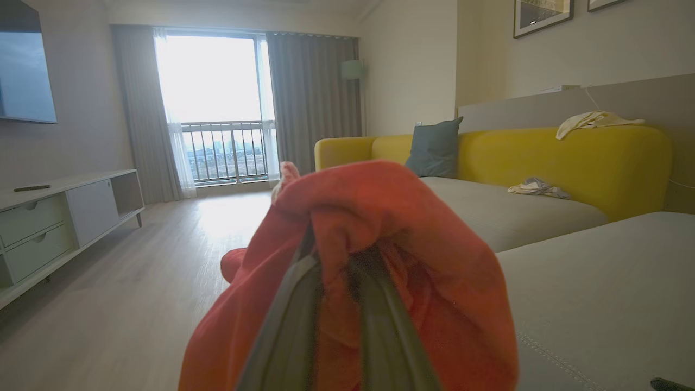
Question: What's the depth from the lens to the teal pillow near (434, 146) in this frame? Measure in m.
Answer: 1.884 m, roughly.

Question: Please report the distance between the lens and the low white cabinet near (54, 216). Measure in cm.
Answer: Roughly 115.1 cm.

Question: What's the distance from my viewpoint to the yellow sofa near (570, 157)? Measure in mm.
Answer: Roughly 1197 mm.

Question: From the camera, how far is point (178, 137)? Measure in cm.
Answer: Around 302.7 cm.

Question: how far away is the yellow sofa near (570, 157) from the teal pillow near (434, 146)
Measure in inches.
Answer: ~32.1 in

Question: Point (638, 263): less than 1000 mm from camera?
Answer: Yes

